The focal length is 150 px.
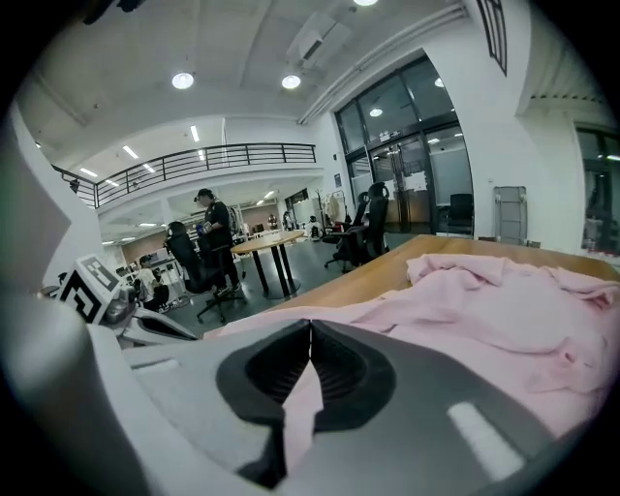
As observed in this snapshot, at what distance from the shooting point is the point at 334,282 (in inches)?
16.54

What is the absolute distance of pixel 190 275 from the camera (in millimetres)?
1333

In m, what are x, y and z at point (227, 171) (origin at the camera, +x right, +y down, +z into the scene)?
(-2.467, -2.240, 3.623)

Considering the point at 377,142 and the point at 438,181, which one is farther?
the point at 377,142

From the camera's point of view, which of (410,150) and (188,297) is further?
(410,150)

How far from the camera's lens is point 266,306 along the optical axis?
1.69m

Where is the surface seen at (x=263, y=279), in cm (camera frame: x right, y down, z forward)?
(-70.8, 44.8, 203.7)

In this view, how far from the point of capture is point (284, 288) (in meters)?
1.83

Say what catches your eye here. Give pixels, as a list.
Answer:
- shirt (504, 299)

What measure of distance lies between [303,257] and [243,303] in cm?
184.8

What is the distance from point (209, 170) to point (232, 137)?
159.1cm

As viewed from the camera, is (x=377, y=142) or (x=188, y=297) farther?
(x=377, y=142)

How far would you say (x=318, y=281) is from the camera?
210.5 cm

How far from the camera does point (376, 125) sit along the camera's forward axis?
3.28 metres

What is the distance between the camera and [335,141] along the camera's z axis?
427.3 centimetres

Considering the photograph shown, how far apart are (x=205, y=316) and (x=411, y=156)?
519.7cm

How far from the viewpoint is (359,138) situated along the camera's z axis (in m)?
3.88

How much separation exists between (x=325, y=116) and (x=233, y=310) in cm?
628.4
